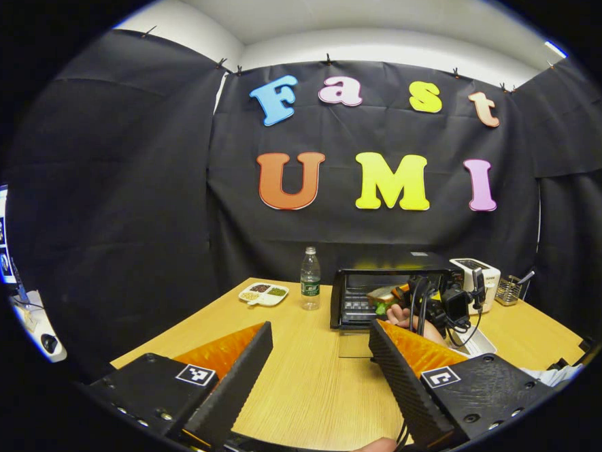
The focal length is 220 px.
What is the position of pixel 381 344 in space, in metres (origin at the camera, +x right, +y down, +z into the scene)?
(0.048, 0.083, 0.109)

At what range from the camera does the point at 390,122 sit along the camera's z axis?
871 mm

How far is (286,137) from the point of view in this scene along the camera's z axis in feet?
3.155

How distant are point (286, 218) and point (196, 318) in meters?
0.604

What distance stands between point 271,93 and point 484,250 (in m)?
1.409

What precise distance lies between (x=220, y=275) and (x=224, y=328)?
1.842 feet

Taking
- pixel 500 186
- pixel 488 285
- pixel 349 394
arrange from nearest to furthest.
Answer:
pixel 349 394 < pixel 488 285 < pixel 500 186

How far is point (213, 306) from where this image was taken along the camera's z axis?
0.609m

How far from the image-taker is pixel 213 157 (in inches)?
37.88

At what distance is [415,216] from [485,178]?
450 millimetres

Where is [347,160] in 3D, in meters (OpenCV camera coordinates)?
(0.204, -0.333, 0.919)

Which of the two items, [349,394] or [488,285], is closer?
[349,394]

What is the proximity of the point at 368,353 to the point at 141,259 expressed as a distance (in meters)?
0.828

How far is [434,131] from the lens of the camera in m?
0.817

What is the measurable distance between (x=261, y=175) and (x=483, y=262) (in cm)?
116.2

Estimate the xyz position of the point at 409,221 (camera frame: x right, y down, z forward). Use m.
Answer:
(0.469, -0.024, 0.857)

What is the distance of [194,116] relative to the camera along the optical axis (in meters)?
0.810

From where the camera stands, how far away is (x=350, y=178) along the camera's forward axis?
91.6cm

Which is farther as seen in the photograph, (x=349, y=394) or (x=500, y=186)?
(x=500, y=186)

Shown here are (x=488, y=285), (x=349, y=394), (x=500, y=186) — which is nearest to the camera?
(x=349, y=394)

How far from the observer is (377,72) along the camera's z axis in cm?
86.1

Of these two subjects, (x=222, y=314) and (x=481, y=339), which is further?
(x=222, y=314)

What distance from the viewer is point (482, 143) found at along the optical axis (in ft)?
2.383
